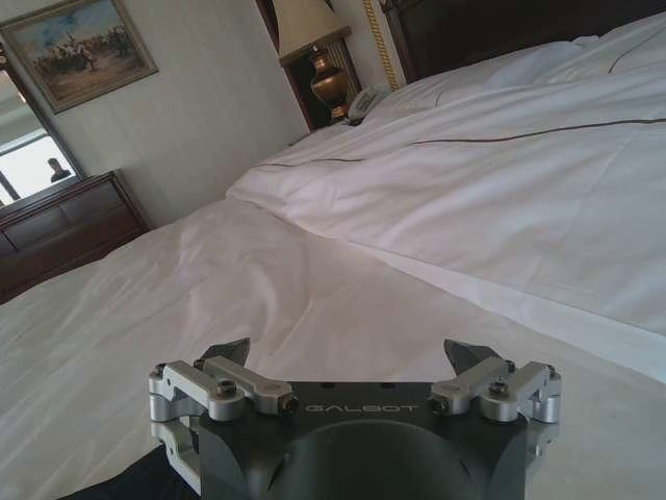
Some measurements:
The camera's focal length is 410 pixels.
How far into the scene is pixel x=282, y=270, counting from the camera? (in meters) 0.664 m
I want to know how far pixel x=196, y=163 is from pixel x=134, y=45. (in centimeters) 91.2 cm
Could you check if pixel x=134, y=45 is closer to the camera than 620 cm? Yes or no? yes
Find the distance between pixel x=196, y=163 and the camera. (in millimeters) 3237 mm
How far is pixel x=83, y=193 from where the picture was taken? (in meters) 2.606 m
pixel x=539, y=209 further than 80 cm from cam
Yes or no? no
